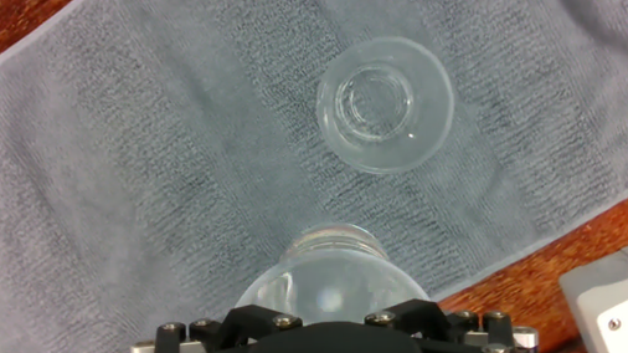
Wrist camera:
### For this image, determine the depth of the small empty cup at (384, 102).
395 millimetres

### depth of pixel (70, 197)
425 millimetres

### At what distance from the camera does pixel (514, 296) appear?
419 millimetres

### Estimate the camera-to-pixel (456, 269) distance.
411 millimetres

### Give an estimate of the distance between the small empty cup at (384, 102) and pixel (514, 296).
176 millimetres

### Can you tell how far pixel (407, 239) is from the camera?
411 millimetres

